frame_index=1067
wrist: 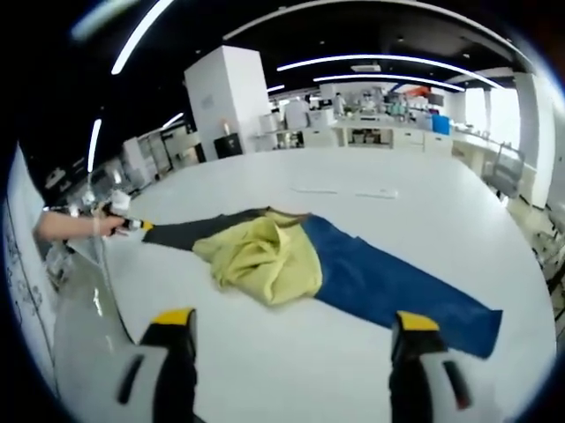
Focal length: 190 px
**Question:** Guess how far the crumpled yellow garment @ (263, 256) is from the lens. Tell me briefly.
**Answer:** Looks like 305 mm.

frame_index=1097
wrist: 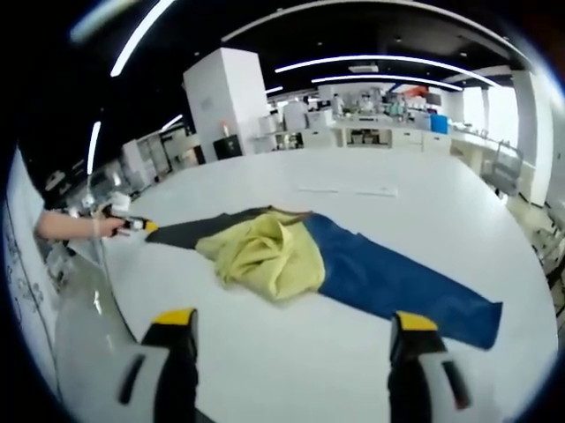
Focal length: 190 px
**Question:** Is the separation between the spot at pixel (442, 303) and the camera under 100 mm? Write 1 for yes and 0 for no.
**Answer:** 0

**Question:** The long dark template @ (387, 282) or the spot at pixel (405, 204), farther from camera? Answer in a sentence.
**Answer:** My answer is the spot at pixel (405, 204).

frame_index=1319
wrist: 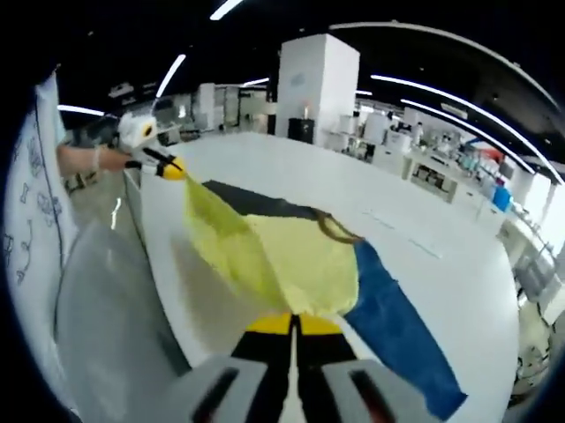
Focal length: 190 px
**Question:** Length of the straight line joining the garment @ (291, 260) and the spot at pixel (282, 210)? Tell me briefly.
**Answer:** Estimated: 187 mm.

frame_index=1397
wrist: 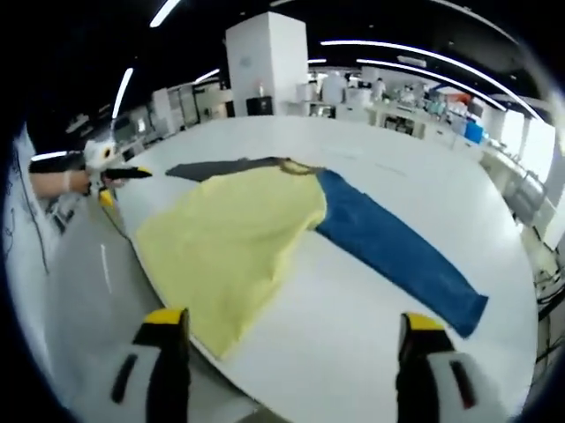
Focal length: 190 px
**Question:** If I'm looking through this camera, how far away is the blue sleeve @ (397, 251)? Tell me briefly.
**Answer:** Maybe 248 mm.

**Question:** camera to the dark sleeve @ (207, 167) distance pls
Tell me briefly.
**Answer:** 538 mm, roughly.

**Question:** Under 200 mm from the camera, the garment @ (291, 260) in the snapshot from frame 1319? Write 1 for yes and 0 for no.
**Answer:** 0

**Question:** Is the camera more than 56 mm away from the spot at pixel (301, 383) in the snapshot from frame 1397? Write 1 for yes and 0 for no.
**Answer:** 1

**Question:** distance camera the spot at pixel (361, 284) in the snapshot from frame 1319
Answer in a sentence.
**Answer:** That's 324 mm.

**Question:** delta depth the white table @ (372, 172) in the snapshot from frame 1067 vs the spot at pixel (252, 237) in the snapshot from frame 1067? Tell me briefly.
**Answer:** About 302 mm.

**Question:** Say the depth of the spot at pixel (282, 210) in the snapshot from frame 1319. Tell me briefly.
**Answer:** 512 mm from the camera.

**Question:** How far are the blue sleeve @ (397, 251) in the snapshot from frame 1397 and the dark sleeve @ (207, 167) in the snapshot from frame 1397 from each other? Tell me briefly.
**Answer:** Around 572 mm.

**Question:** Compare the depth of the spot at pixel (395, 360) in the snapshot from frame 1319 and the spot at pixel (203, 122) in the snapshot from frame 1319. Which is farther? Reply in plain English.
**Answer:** Farther: the spot at pixel (203, 122) in the snapshot from frame 1319

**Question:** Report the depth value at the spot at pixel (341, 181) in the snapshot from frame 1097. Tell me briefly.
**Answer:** Estimated at 582 mm.

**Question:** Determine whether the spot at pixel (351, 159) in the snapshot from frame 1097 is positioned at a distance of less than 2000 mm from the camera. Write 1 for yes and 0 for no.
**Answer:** 1

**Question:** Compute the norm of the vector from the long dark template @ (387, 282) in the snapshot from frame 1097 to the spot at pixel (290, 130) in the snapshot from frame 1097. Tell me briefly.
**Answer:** Somewhere around 2557 mm.

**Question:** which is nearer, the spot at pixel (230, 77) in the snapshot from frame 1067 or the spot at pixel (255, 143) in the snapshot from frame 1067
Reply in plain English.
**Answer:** Closer: the spot at pixel (230, 77) in the snapshot from frame 1067

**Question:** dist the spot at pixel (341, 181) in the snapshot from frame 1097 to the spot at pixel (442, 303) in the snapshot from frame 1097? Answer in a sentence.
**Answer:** My estimate is 480 mm.

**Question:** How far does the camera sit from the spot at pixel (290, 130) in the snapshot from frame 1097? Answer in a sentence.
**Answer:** It's roughly 2351 mm from the lens.

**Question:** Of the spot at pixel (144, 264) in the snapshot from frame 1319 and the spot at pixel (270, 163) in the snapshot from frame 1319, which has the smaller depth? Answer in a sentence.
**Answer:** The spot at pixel (144, 264) in the snapshot from frame 1319 is in front.

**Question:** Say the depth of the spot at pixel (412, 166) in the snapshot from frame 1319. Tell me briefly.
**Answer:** Maybe 2536 mm.

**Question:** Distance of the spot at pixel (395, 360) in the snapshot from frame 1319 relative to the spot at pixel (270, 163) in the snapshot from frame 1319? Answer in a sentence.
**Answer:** That's roughly 886 mm.

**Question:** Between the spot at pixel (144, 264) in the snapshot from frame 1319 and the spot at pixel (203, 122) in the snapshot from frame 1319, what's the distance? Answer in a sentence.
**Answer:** The distance is about 5851 mm.

